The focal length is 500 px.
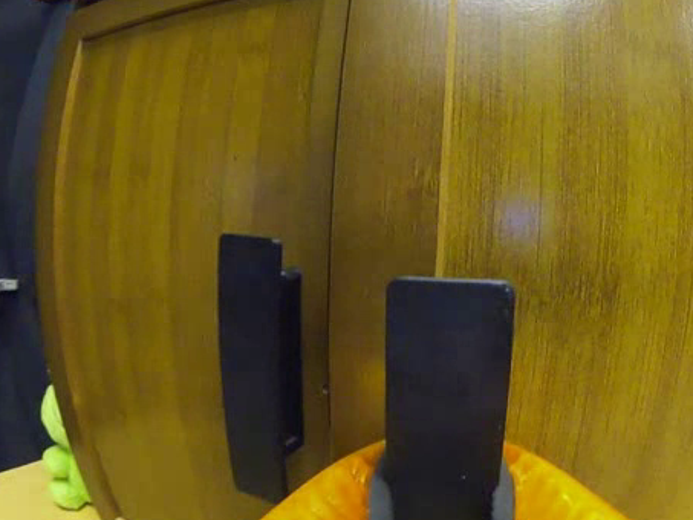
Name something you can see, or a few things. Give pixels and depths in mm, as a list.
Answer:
- green toy (61, 459): 480 mm

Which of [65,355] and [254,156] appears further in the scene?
[65,355]

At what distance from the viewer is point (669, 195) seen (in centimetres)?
13.3

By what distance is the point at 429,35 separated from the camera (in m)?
0.147

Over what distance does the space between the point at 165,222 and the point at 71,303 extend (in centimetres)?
12.8

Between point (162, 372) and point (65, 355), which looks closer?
point (162, 372)

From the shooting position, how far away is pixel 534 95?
0.143 m

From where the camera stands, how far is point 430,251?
0.504ft

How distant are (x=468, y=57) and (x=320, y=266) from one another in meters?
0.121

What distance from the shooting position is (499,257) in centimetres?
15.4

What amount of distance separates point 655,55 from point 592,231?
73 millimetres

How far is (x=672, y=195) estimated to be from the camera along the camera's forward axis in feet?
0.436

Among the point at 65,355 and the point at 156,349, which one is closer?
the point at 156,349

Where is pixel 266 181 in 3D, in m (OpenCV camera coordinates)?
(-0.039, -0.043, 0.234)

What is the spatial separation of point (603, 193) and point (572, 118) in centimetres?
3.0

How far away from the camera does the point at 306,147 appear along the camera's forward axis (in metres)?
0.222

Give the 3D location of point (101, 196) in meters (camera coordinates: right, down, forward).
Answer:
(-0.162, -0.043, 0.292)

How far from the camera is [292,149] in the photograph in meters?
0.226
